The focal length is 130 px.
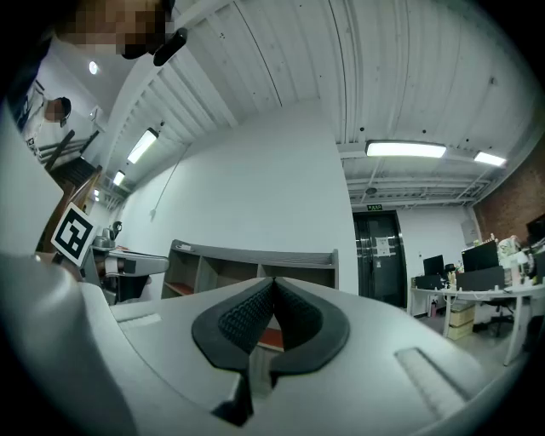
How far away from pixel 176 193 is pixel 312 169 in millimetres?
1329

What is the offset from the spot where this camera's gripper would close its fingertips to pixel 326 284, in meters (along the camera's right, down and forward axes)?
(0.209, 0.213, 0.328)

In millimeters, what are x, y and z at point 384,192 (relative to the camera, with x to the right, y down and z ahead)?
(2568, -520, 2407)

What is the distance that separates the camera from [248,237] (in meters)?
0.640

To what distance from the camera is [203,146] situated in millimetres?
1425

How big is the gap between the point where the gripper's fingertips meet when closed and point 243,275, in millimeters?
531

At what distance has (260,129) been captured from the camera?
1090 mm

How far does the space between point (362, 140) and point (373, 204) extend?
4.825 feet

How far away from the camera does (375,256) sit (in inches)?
98.81

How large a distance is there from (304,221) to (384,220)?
3502 millimetres

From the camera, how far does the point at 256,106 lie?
1.278m

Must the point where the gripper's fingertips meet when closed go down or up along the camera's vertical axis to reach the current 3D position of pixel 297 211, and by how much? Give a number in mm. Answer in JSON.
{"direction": "up", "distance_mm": 71}

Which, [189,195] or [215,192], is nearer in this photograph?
[215,192]

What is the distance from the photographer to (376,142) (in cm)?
103.4

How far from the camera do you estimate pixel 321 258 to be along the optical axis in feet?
1.569

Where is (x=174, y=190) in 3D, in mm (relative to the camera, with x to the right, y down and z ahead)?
(-1096, -278, 1206)

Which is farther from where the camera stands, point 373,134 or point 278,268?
point 373,134

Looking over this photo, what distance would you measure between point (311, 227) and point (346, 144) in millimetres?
1698

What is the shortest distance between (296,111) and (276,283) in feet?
4.812

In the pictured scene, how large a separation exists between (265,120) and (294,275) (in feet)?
4.599

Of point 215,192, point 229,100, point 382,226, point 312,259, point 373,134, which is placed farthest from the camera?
point 382,226

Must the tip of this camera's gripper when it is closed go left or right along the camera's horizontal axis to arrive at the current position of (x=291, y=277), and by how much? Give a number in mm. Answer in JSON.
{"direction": "right", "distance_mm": 80}

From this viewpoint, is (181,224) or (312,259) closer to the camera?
(312,259)

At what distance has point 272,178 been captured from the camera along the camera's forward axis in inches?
29.49

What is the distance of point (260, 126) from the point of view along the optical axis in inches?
44.14

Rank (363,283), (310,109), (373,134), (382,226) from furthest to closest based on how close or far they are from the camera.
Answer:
(382,226)
(363,283)
(373,134)
(310,109)

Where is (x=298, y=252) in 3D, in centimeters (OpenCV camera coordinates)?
(10.4, 15.7, 52.4)
